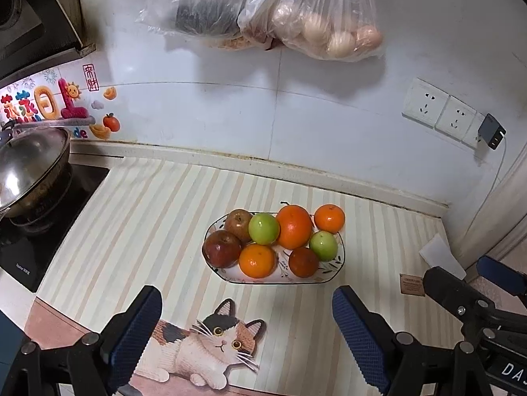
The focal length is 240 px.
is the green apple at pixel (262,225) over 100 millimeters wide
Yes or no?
no
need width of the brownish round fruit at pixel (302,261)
56 millimeters
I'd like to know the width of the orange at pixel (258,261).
66 millimeters
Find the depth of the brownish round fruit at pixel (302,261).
416 millimeters
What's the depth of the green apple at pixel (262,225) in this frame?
407 millimeters
